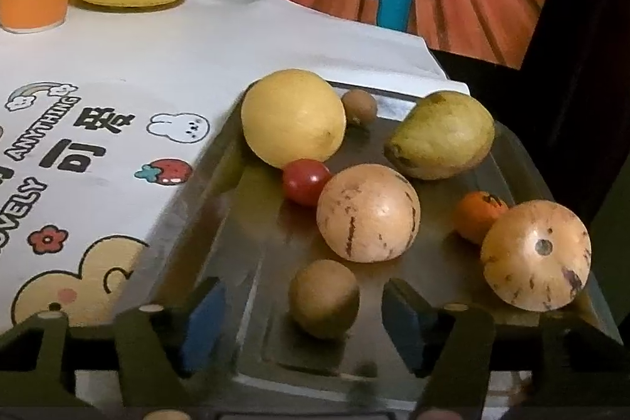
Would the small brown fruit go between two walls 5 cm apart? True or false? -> True.
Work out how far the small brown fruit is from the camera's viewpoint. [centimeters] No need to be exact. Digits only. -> 16
